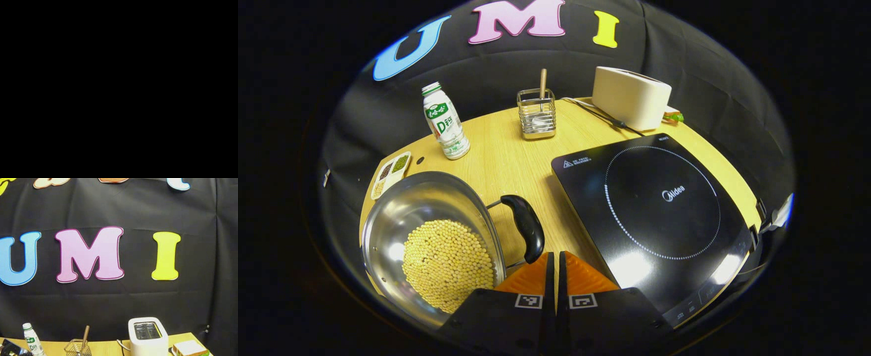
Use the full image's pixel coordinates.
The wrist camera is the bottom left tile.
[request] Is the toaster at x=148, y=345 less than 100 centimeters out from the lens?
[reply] yes
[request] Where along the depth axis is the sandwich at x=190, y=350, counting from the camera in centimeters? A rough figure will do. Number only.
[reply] 49
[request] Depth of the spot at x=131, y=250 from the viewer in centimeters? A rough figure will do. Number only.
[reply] 92
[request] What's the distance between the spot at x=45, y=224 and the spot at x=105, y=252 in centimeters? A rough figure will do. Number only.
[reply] 42
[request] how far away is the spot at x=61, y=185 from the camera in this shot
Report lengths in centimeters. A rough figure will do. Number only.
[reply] 87
